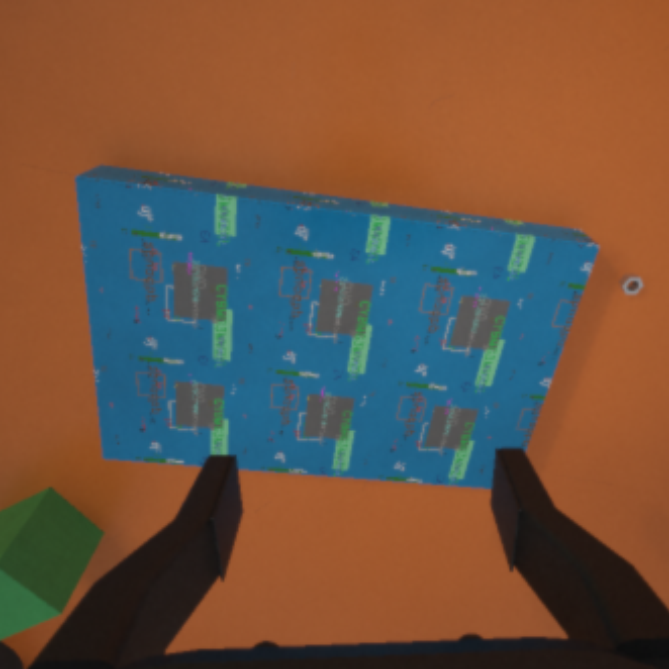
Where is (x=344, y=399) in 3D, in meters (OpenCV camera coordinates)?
(0.007, 0.031, 0.260)

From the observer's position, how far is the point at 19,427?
0.309 metres

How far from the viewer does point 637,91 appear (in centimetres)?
18.3

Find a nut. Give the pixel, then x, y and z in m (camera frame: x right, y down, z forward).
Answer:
(627, 279), at (0.155, -0.030, 0.230)

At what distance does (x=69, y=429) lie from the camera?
309 millimetres

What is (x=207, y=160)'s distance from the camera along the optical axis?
0.699ft

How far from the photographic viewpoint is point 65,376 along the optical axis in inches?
11.31

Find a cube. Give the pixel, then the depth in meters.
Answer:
(19, 566), 0.305 meters

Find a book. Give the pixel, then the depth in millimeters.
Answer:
[318,328], 236 millimeters

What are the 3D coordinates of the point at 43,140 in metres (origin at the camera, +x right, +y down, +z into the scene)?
(-0.130, -0.090, 0.213)

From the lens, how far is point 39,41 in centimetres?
18.9

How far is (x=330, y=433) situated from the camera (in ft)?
0.897

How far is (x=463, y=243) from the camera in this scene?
20.6cm
